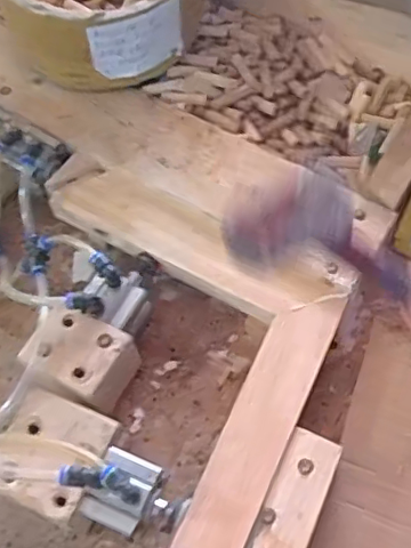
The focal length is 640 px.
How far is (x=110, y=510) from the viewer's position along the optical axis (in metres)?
0.508

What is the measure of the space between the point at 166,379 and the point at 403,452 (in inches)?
8.70

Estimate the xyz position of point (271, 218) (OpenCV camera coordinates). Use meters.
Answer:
(0.036, -0.030, 0.350)

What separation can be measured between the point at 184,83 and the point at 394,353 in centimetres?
36.3

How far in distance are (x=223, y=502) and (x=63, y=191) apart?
34.3cm

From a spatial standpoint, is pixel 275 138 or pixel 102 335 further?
pixel 275 138

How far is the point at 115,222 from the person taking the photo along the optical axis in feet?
2.097

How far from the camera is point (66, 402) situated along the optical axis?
0.543 meters

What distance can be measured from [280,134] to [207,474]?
14.77 inches

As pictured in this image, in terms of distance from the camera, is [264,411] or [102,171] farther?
[102,171]

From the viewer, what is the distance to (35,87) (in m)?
0.713

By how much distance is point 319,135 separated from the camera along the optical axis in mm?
694

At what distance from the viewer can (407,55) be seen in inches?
26.87

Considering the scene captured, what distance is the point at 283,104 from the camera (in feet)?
2.284

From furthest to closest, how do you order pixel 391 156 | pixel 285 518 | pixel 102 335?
pixel 391 156, pixel 102 335, pixel 285 518

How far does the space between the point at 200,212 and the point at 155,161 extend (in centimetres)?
7.8

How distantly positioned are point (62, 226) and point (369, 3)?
0.412m

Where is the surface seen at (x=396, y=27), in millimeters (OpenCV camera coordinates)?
(206, -265, 668)

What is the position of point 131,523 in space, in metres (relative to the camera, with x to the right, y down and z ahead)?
(-0.055, 0.187, 0.505)

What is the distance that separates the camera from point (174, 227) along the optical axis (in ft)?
2.082

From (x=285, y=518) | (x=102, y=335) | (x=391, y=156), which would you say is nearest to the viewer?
(x=285, y=518)

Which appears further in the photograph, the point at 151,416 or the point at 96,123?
the point at 96,123

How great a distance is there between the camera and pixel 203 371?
2.023 feet
